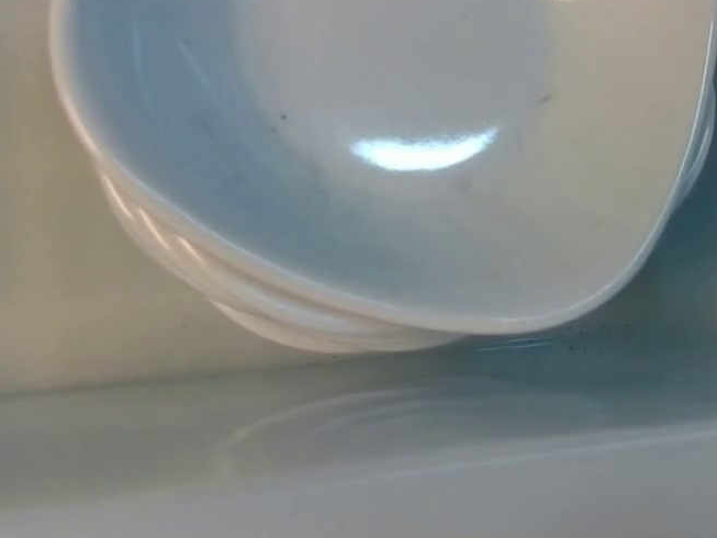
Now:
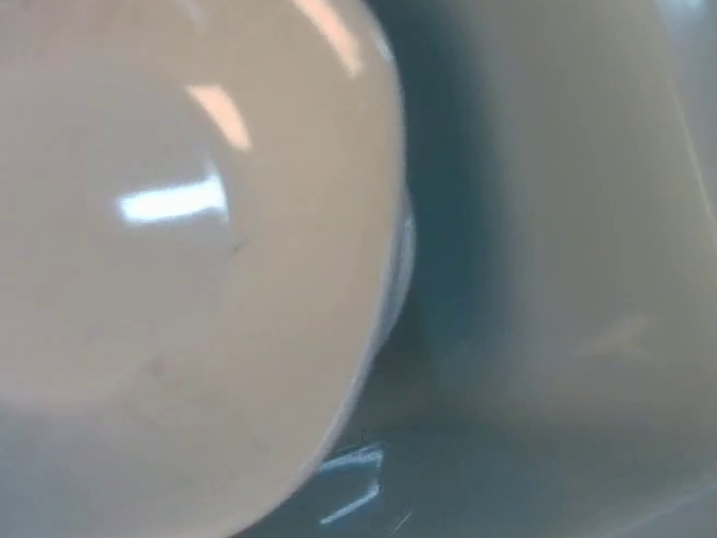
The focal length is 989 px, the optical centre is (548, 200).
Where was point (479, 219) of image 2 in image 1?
out of view
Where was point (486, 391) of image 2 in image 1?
[712, 306]
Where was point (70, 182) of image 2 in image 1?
[414, 8]
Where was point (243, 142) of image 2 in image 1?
[565, 1]
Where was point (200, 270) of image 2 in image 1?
[508, 108]
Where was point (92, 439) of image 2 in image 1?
[400, 231]
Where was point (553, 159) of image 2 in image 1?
out of view
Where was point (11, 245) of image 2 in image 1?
[358, 50]
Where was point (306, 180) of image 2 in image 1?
[620, 42]
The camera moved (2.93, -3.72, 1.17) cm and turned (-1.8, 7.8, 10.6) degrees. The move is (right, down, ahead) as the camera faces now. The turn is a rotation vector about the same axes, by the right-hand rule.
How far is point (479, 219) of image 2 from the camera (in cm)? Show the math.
Match in image 1: out of view, so can't triangulate
Depth by eye ≈ 25.9 cm
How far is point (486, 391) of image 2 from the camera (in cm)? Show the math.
Match in image 1: (712, 306)
Lens distortion: small
With the camera's turn undone = (712, 306) rotated by (1.8, -7.8, -10.6) degrees = (590, 254)
Parallax in y = 254 - 391 = -137 px
Pixels from centre = 254 - 200 = 54 px
Depth = (focal length * move down - pixels from centre * move ahead) / parallax = (989 * (-3.72) - 54 * 1.17) / (-137) = (-3679.08 - 63.18) / (-137) = -3742.26 / (-137) = 27.3 cm
